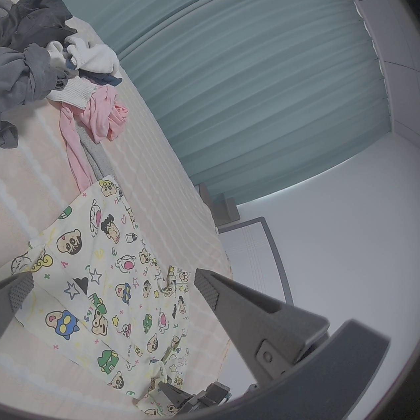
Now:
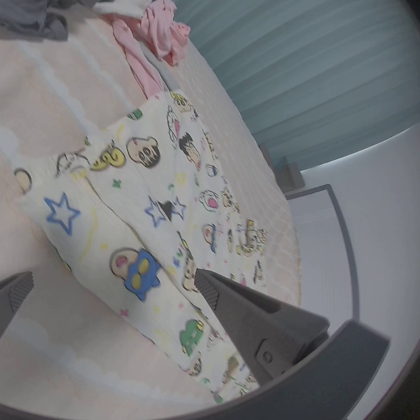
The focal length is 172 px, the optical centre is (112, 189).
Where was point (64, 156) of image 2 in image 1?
[15, 260]
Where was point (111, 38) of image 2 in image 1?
[56, 131]
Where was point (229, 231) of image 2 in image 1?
[146, 282]
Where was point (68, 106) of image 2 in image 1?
[16, 218]
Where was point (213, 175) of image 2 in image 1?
[132, 241]
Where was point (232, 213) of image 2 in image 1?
[150, 267]
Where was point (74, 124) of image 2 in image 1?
[20, 233]
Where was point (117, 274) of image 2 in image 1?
[50, 325]
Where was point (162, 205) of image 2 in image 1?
[80, 280]
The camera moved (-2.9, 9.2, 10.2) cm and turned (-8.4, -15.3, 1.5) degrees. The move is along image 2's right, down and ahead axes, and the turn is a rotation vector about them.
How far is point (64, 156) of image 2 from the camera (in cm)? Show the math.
Match in image 1: (15, 260)
Lens distortion: too large to triangulate
Depth ≈ 13.6 cm
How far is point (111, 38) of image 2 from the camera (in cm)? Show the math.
Match in image 1: (56, 131)
Lens distortion: too large to triangulate
Depth ≈ 24.5 cm
